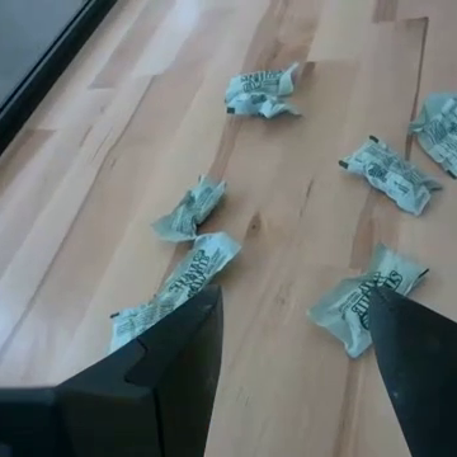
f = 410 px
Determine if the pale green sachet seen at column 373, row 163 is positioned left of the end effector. no
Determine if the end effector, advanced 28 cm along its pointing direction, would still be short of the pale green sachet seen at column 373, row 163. no
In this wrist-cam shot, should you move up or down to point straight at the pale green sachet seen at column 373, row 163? up
